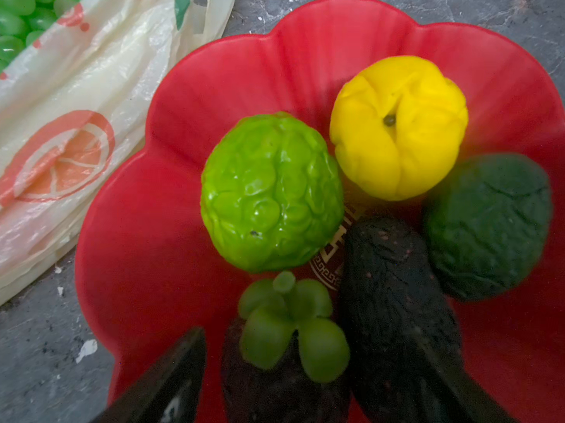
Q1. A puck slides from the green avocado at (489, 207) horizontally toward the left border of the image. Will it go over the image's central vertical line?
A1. Yes.

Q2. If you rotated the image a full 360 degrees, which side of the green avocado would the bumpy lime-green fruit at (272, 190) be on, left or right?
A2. Left.

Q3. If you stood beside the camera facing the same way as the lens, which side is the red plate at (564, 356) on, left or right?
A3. Right.

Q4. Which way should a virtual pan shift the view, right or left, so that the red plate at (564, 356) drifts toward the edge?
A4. Left.

